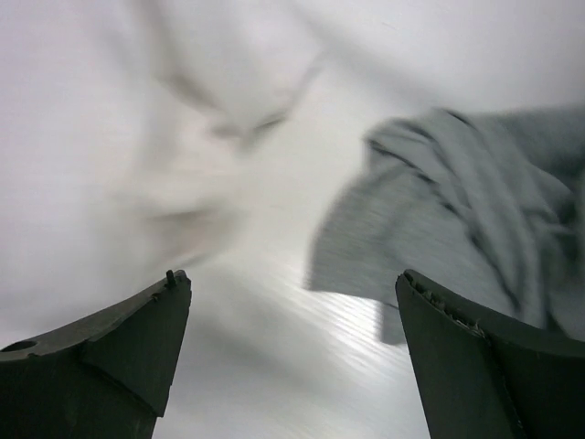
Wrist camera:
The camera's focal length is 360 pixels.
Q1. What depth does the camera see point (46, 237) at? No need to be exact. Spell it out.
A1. twenty-eight centimetres

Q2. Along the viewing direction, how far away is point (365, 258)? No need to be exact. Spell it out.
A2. twenty-seven centimetres

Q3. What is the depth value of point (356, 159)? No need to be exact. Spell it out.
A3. thirty-one centimetres

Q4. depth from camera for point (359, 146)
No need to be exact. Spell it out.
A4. thirty-one centimetres

